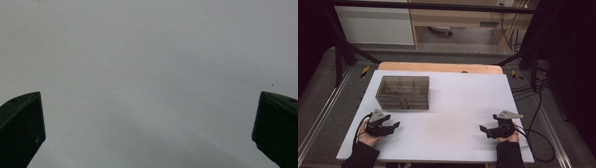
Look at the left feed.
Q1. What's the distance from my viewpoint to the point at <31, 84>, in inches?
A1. 6.5 inches

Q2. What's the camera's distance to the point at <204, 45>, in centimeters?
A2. 18.4 centimeters

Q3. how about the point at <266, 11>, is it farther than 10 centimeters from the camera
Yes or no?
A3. Yes

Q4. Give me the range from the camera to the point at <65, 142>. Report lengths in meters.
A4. 0.136 meters

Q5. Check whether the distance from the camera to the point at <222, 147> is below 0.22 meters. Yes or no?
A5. Yes

